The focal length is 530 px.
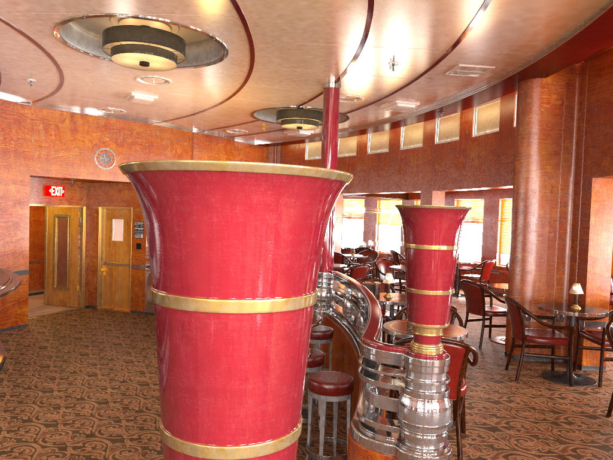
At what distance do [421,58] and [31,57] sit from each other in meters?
4.25

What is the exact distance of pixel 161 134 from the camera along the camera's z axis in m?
10.1

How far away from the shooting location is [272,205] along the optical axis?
0.76 meters

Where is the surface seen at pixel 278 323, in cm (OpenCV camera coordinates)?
(-4, 13, 81)

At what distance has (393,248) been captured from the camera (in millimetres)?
13244

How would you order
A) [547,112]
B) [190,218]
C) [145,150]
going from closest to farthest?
1. [190,218]
2. [547,112]
3. [145,150]

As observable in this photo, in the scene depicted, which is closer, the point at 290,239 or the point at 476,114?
the point at 290,239

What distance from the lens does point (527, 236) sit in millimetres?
5943

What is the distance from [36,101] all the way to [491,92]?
22.2 ft

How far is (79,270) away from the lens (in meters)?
10.4

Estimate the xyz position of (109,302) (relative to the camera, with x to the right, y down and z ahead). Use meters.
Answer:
(-3.84, 1.28, 10.36)

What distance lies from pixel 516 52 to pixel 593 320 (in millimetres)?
2882

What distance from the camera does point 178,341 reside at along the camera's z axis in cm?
81

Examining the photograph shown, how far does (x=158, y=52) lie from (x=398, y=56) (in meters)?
2.38

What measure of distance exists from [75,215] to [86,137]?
1.93m

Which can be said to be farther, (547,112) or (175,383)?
(547,112)

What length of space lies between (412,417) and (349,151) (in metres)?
9.05

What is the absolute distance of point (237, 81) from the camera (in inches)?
262

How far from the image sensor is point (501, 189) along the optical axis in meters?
11.3

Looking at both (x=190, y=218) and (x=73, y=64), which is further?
(x=73, y=64)

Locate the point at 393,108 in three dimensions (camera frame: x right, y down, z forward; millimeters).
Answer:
(1245, -1859, 7640)

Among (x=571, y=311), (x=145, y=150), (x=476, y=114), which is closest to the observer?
(x=571, y=311)

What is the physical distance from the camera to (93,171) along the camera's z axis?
9.20 m
